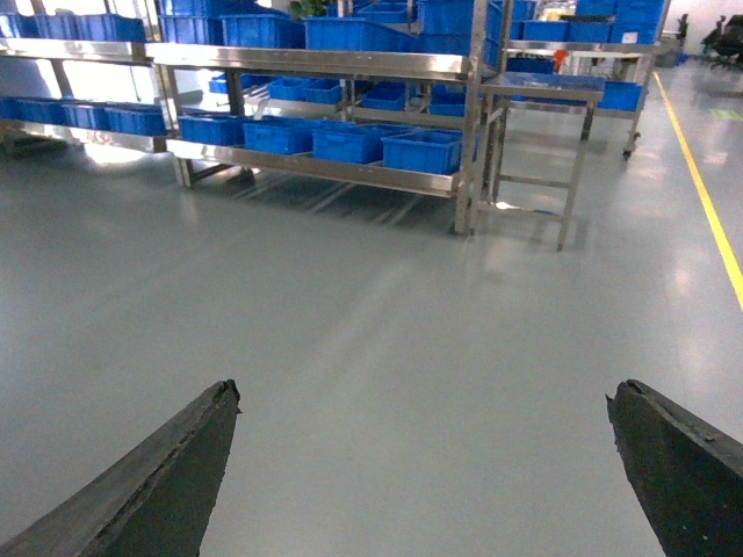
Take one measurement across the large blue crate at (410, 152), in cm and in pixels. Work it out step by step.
Real span ≈ 40.2 cm
Opposite edges: (383, 152), (461, 152)
Apparent span = 461 − 383 = 78 px
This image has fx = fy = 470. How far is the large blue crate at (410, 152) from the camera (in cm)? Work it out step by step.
Depth = focal length × real span ÷ apparent span = 470 × 40.2 ÷ 78 = 242.2 cm
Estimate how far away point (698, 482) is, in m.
0.076
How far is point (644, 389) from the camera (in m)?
0.093
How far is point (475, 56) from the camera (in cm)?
206.4
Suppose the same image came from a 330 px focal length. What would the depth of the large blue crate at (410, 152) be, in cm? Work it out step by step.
Depth = focal length × real span ÷ apparent span = 330 × 40.2 ÷ 78 = 170.1 cm
